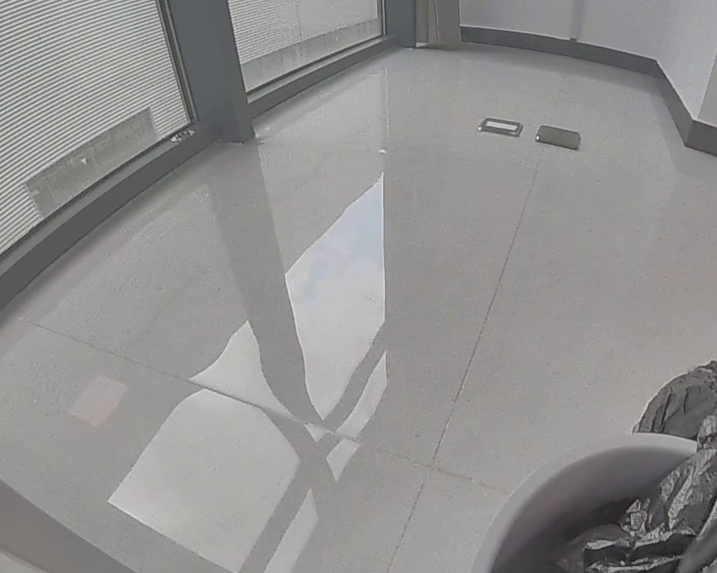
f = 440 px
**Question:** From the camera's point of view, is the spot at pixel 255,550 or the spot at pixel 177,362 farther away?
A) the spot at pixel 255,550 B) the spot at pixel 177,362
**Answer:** B

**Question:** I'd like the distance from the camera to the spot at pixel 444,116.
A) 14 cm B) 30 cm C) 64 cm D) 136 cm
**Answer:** D

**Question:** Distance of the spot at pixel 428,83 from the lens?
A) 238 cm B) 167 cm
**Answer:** B

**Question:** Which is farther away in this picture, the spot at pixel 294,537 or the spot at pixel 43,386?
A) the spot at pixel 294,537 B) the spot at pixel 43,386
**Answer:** B

